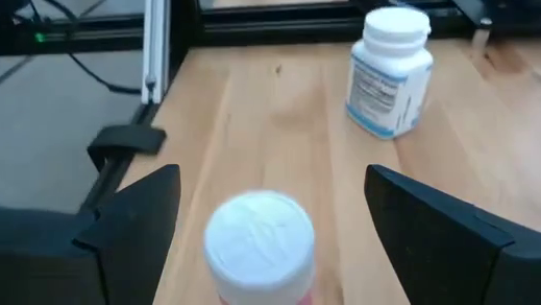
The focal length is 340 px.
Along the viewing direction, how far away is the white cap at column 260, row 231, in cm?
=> 11.5
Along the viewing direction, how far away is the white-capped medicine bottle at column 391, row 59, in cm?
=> 21.7
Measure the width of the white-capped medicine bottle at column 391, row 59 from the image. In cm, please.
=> 5.2
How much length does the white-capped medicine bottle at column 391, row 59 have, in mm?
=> 91
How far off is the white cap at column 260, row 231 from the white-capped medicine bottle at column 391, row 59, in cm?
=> 15.6
